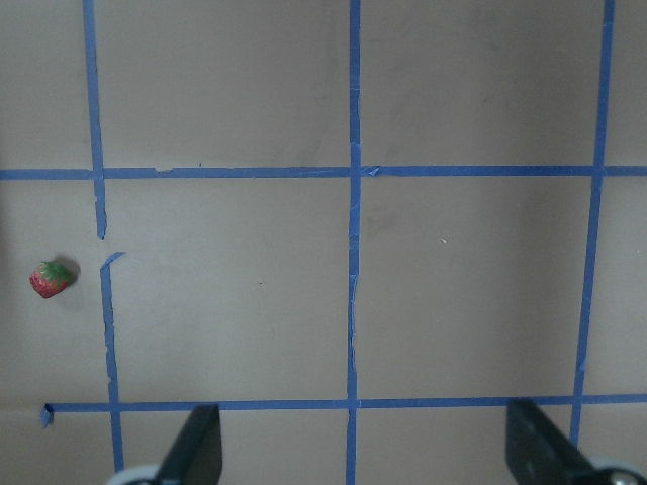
I want to know how far the red strawberry is from the camera. No need to be exact. 17 in
narrower than 2 in, the red strawberry? yes
